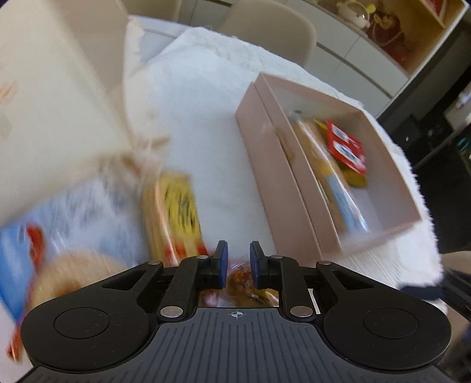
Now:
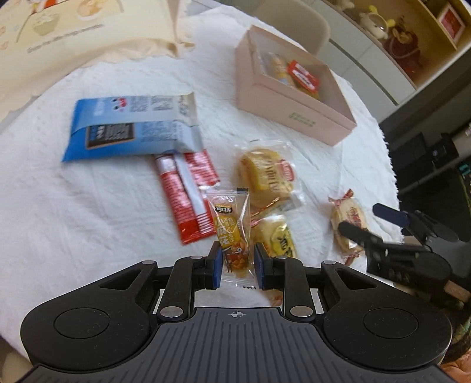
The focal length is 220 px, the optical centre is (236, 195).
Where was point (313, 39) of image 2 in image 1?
[300, 47]
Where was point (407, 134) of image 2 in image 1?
[395, 115]
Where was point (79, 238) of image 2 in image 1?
out of view
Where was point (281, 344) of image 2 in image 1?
on the gripper
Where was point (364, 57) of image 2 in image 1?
[351, 53]
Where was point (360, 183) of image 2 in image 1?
[412, 269]
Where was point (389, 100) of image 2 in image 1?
[382, 94]
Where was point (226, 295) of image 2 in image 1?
out of view
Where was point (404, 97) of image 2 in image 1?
[398, 89]
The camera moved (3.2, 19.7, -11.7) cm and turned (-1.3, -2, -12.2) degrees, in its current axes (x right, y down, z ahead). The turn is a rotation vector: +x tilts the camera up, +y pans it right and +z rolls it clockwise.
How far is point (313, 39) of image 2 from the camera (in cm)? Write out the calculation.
Match in image 1: (300, 47)
Lens distortion: too large to triangulate
Depth by eye ≈ 80.4 cm
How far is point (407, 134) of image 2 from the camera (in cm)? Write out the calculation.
Match in image 1: (395, 115)
Lens distortion: too large to triangulate
Depth by eye ≈ 219.1 cm
